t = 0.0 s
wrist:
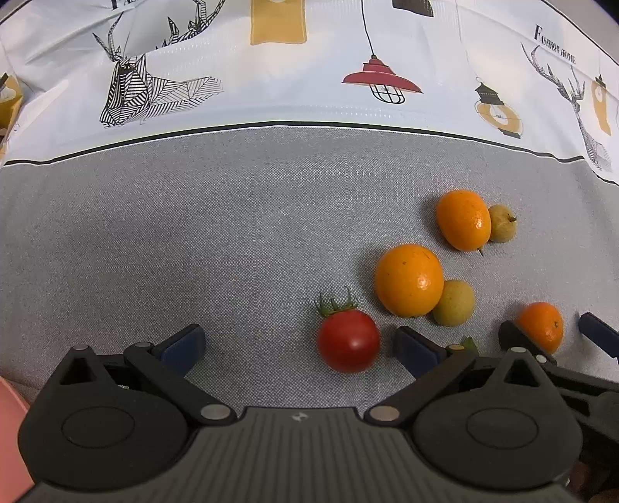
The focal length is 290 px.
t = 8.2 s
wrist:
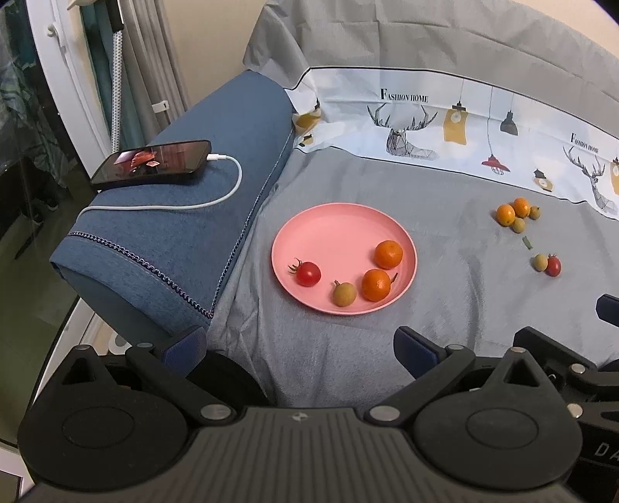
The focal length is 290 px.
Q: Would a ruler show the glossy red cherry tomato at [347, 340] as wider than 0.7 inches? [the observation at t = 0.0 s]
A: Yes.
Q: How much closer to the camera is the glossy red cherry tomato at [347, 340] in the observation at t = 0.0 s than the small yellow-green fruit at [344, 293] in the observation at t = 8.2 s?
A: 8.5 inches.
